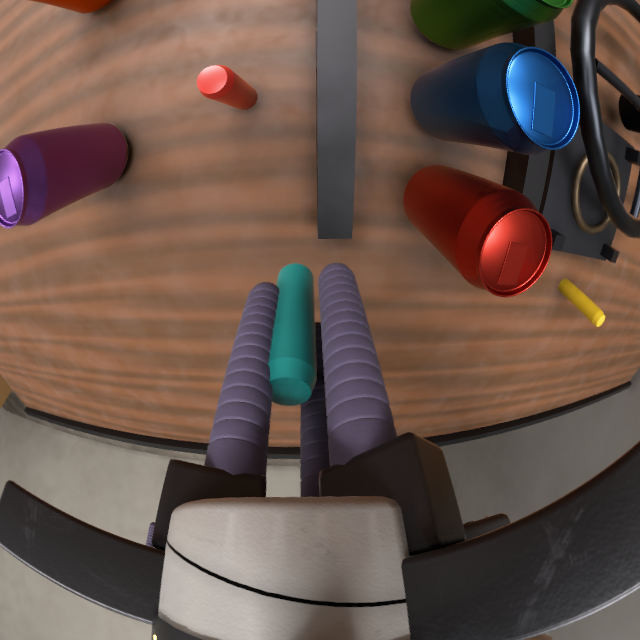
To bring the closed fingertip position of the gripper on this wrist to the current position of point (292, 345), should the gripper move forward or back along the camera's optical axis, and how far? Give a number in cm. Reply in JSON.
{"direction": "back", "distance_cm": 4.5}

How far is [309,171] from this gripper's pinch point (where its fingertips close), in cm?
11.6

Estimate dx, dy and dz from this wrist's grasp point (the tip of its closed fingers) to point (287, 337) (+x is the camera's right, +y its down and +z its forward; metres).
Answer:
(-0.005, 0.017, -0.042)

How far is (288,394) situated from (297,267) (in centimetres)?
7.4

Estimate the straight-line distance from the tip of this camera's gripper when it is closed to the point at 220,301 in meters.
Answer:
0.153

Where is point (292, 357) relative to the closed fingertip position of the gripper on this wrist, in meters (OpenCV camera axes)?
(-0.002, 0.024, -0.050)

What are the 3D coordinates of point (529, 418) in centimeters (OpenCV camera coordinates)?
(44.9, 21.1, 45.1)

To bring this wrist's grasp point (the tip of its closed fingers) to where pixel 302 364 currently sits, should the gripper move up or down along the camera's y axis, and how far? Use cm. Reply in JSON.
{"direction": "down", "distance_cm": 2.6}

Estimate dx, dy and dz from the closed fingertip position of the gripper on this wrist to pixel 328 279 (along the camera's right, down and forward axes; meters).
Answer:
(0.010, -0.005, -0.028)

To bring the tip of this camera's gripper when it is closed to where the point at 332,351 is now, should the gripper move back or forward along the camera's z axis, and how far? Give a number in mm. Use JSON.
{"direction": "back", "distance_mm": 59}

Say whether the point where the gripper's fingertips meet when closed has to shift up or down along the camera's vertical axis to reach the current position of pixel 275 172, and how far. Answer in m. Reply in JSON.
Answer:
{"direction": "up", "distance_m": 0.103}

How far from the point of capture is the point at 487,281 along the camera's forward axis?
0.123 m

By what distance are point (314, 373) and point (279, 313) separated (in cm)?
3.1

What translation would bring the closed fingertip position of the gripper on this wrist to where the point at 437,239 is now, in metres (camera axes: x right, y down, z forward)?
(0.076, -0.036, 0.008)

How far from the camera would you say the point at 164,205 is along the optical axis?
20.0 centimetres

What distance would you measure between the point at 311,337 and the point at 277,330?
13 millimetres

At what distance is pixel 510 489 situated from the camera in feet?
3.347

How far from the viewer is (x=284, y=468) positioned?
2.405 metres

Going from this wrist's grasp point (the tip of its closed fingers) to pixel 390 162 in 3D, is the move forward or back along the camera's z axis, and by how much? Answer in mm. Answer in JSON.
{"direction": "forward", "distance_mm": 49}

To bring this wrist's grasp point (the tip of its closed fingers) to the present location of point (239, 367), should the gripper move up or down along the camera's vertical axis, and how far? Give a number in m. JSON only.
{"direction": "down", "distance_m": 0.026}
